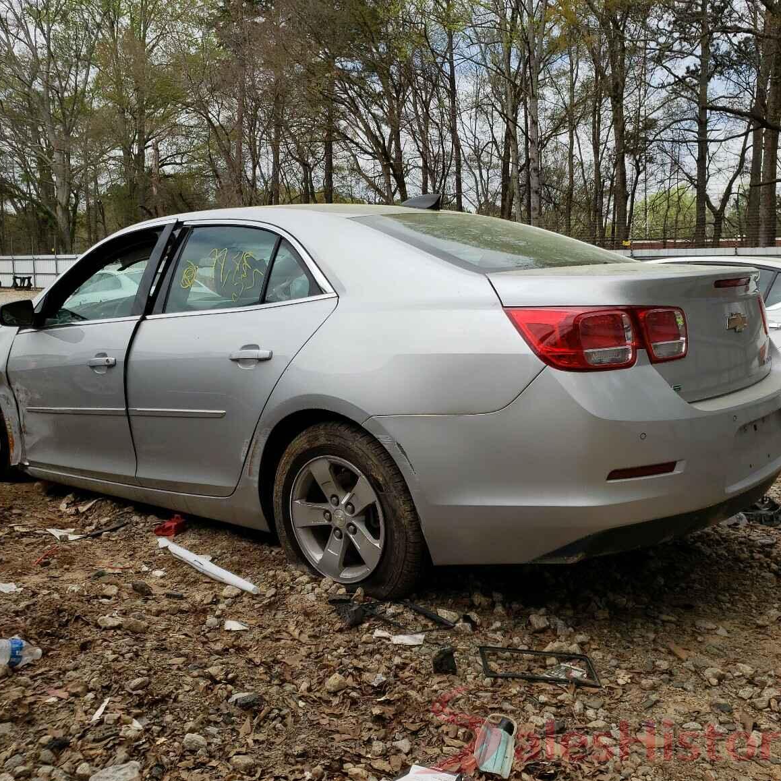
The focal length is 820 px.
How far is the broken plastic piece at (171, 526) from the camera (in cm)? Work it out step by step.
Endpoints: (156, 536), (185, 519)
Actual size ≈ 16.6 cm
Size in pixels = √((185 − 156)² + (536 − 519)²) = 34 px
Depth = focal length × actual size / size in pixels = 820 × 16.6 / 34 = 400.4 cm
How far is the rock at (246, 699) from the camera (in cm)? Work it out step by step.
Endpoints: (229, 702), (263, 700)
Actual size ≈ 11.0 cm
Size in pixels = √((263 − 229)² + (702 − 700)²) = 34 px
Depth = focal length × actual size / size in pixels = 820 × 11.0 / 34 = 265.3 cm
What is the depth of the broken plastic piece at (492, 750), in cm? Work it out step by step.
Endpoints: (499, 715), (492, 774)
Actual size ≈ 17.4 cm
Size in pixels = √((499 − 492)² + (774 − 715)²) = 59 px
Depth = focal length × actual size / size in pixels = 820 × 17.4 / 59 = 241.8 cm
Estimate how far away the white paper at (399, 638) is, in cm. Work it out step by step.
Endpoints: (372, 635), (424, 640)
Actual size ≈ 18.7 cm
Size in pixels = √((424 − 372)² + (640 − 635)²) = 52 px
Depth = focal length × actual size / size in pixels = 820 × 18.7 / 52 = 294.9 cm
